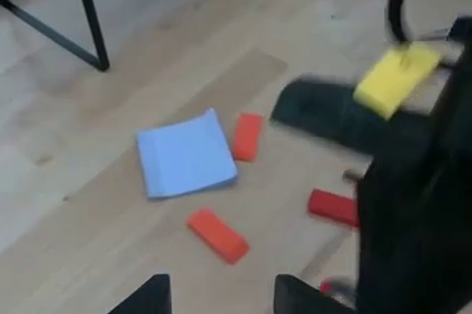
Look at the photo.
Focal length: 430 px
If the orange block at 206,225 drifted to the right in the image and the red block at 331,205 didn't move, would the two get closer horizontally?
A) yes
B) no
A
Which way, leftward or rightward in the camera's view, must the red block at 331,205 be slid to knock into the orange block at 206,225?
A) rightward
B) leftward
B
